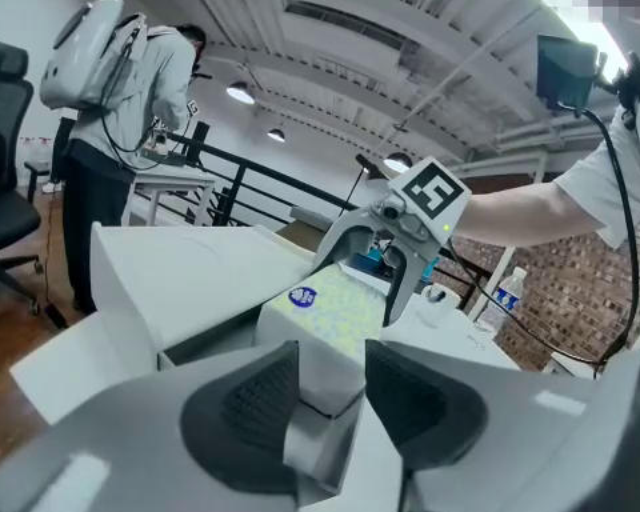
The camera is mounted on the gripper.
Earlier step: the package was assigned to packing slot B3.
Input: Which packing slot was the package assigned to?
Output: The package was assigned to packing slot B3.
Input: The point at 208,320 is how far from the camera? Use centimeters.
Output: roughly 11.9 centimetres
Input: is the camera less than 32 centimetres away from the point at 446,210
Return a boolean.
Output: true
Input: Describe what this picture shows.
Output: Grippers are at work around an open white box and a pale patterned package, while a person wearing a backpack stands in the background of an industrial-style room.
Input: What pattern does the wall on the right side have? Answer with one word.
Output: Brick
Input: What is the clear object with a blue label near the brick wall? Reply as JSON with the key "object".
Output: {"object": "water bottle"}
